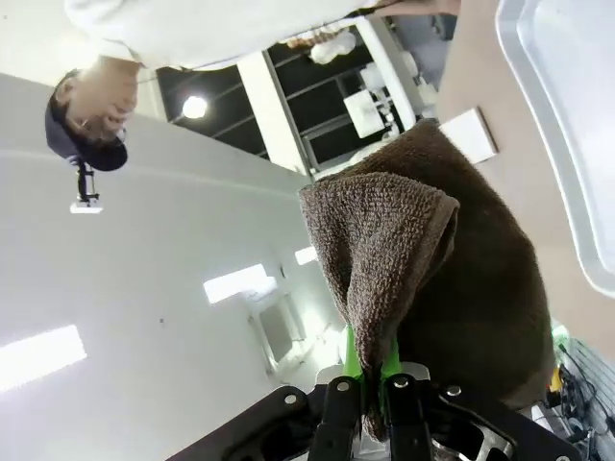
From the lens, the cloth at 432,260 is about 0.4 ft away.
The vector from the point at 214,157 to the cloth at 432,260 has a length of 11.6 ft.
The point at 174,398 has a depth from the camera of 6.2 ft.
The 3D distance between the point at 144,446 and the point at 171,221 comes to 5.2 ft.
